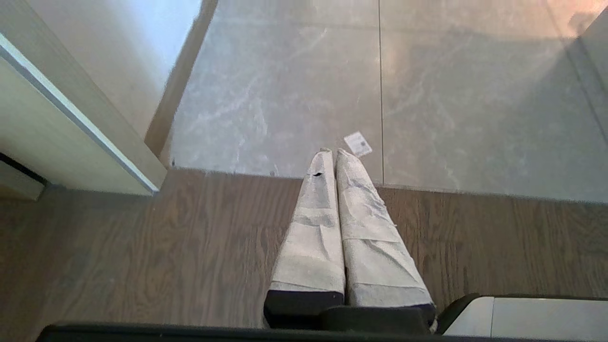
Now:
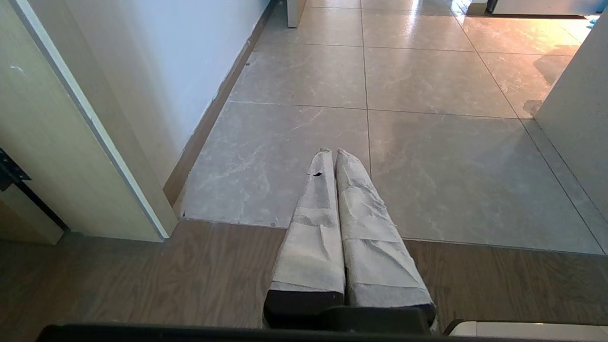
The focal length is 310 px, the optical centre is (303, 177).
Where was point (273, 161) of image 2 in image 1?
[271, 97]
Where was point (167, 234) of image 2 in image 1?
[156, 187]
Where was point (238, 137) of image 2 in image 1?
[229, 68]
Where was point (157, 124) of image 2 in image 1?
[126, 59]
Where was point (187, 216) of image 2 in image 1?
[177, 165]
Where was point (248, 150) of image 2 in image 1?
[241, 83]
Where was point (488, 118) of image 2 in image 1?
[523, 38]
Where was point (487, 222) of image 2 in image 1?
[509, 169]
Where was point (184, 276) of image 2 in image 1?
[179, 233]
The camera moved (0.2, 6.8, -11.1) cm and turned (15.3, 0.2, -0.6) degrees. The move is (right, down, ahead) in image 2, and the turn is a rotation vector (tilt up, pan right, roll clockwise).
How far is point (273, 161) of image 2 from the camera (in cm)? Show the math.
In image 1: (271, 97)
Lens distortion: small
Without the rotation = (271, 97) rotated by (-15.3, -0.2, 0.6) degrees = (271, 181)
Shift in y = 181 - 161 = 20 px
Pixels from centre = 181 - 177 = 4 px
Depth = (focal length × move down - pixels from centre × move ahead) / shift = (310 × 6.8 - 4 × (-11.1)) / 20 = (2108 - (-44.4)) / 20 = 2152.4 / 20 = 107.6 cm
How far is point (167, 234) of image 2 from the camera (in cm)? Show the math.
In image 1: (156, 187)
Lens distortion: small
Without the rotation = (156, 187) rotated by (-15.3, -0.2, 0.6) degrees = (147, 271)
Shift in y = 271 - 234 = 37 px
Pixels from centre = 271 - 177 = 94 px
Depth = (focal length × move down - pixels from centre × move ahead) / shift = (310 × 6.8 - 94 × (-11.1)) / 37 = (2108 - (-1043.4)) / 37 = 3151.4 / 37 = 85.2 cm
